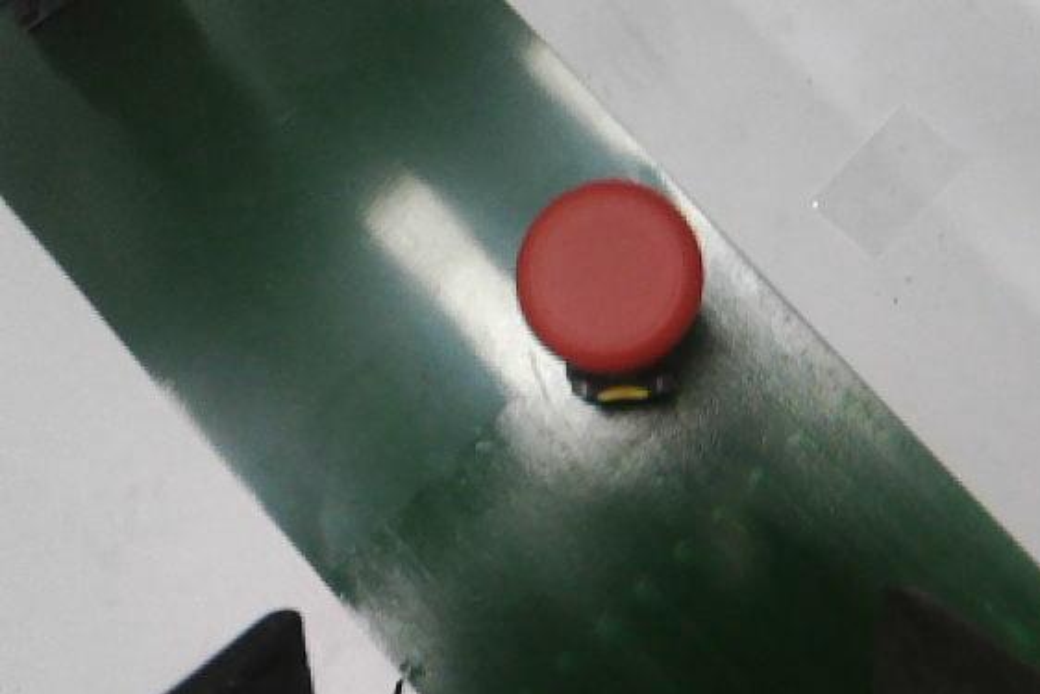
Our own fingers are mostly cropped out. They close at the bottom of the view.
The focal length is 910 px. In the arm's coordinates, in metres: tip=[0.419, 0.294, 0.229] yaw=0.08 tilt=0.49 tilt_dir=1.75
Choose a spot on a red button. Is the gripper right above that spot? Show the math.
Red button: pixel (611, 263)
Going straight down, the gripper lands at: (632, 604)
Offset right in the image ≈ -0.001 m
Offset up in the image ≈ 0.075 m
Image right, in the arm's axes = (cos(yaw), sin(yaw)) = (cos(0.08), sin(0.08)) = (0.997, 0.080)
Image up, in the arm's axes = (-sin(yaw), cos(yaw)) = (-0.080, 0.997)
Move = offset right · image right + offset up · image up = -0.001 · (0.997, 0.080) + 0.075 · (-0.080, 0.997) = (-0.007, 0.075) m
New position = tip + move = (0.419, 0.294) + (-0.007, 0.075) = (0.412, 0.369) m
Length of the move = √((-0.007)² + 0.075²) = 0.075 m
Lined up (within 0.02 m)? 0.075 ≥ 0.02, so no
